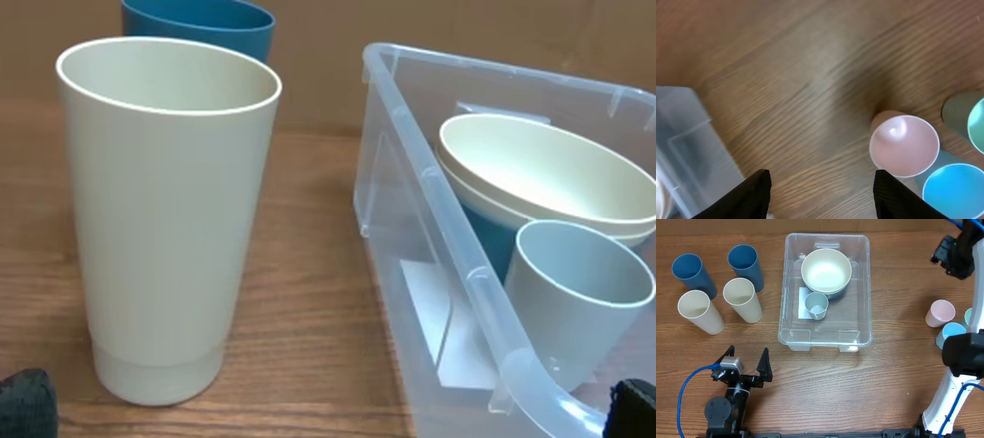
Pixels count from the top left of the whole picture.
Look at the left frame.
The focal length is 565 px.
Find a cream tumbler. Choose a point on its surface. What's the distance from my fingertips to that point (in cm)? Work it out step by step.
Where the fingertips would meet: at (330, 398), depth: about 9.5 cm
Cream tumbler: at (165, 224), depth: about 22.2 cm
Forward = object depth - fingertip depth = 22.2 - 9.5 = 12.7 cm
Right of the fingertips: about -6.7 cm
Down from the fingertips: about -2.4 cm
Straight-line distance = sqrt(forward^2 + right^2 + down^2) = sqrt(12.7^2 + (-6.7)^2 + (-2.4)^2) = 14.6 cm
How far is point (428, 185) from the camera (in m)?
0.26
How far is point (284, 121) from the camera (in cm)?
61.8
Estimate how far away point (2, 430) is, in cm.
8.0
